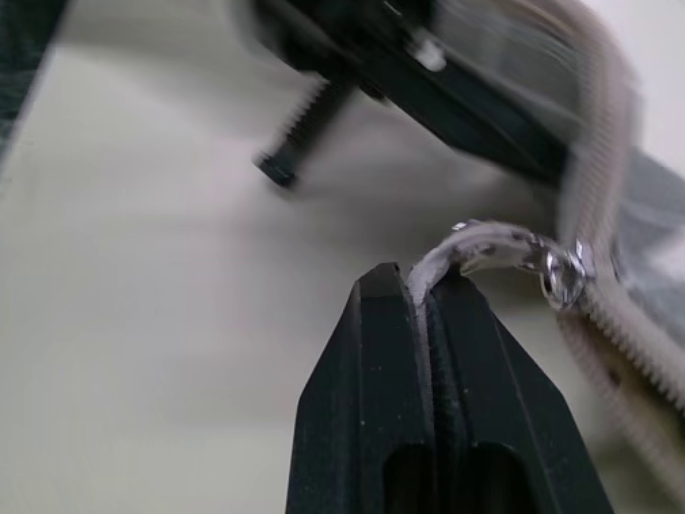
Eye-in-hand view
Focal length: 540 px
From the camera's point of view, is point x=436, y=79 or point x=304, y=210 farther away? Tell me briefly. point x=304, y=210
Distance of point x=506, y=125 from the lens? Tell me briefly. 0.137 metres from the camera.
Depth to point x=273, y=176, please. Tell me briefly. Close to 0.179 metres.
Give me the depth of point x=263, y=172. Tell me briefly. About 0.181 metres.
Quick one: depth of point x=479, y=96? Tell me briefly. About 0.140 metres from the camera.
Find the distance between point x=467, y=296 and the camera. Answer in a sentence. The depth is 0.077 metres.
